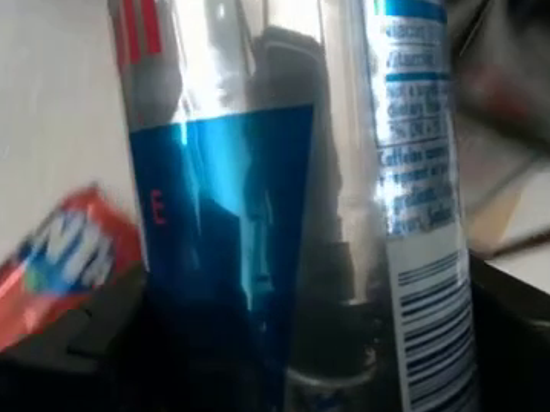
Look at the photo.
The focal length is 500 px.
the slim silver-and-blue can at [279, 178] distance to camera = 0.065 meters
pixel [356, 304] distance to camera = 0.067 meters
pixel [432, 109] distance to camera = 0.071 meters
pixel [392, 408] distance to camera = 0.068 meters
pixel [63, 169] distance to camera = 0.357 meters
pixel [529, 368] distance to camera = 0.068 meters
